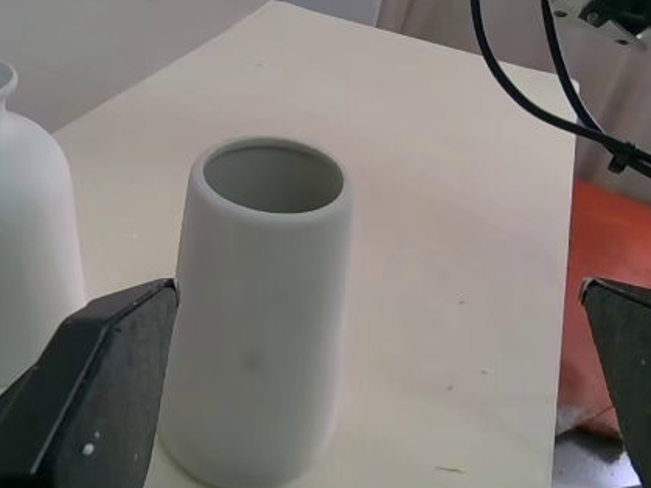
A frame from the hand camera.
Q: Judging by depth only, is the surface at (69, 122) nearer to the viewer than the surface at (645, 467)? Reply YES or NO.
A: NO
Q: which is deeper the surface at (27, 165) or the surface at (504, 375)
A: surface at (504, 375)
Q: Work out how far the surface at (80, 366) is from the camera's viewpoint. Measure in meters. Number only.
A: 0.067
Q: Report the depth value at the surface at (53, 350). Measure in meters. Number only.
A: 0.071
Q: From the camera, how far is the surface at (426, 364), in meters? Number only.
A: 0.326
